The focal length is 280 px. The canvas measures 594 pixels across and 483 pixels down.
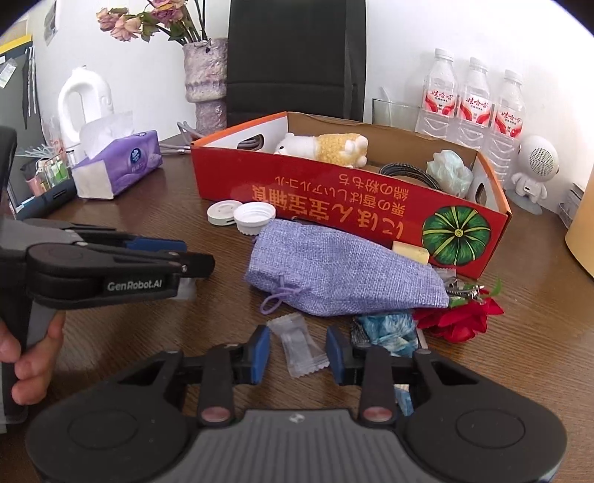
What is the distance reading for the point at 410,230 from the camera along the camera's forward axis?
21.6 centimetres

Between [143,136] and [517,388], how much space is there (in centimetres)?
54.8

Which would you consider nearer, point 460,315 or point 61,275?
point 61,275

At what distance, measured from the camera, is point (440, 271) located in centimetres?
21.6

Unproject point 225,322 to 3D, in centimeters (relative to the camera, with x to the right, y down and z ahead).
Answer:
(-4.9, 3.7, 18.0)

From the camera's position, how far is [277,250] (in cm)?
19.6

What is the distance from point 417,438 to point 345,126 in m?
0.429

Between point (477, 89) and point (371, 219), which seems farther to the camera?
point (477, 89)

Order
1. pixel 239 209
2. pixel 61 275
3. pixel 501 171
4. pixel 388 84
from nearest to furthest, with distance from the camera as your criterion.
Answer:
1. pixel 61 275
2. pixel 239 209
3. pixel 501 171
4. pixel 388 84

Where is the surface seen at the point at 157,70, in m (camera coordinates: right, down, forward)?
(-0.425, -0.593, 0.593)

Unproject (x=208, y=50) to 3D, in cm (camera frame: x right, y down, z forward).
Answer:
(-18.2, -43.9, 40.8)

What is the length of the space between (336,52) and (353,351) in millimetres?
425

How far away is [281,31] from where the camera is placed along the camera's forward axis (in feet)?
1.117

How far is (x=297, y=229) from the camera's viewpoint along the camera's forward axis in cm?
21.0

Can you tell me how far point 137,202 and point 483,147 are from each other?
1.766 ft

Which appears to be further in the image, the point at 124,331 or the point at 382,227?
the point at 382,227

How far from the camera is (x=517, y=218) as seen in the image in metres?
0.311

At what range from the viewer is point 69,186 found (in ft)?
1.124

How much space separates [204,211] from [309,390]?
22.8 cm

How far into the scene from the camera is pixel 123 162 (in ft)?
1.071

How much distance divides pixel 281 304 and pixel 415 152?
0.320 metres

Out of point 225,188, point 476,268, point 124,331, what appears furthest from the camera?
point 225,188

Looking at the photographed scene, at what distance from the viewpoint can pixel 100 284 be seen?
101mm
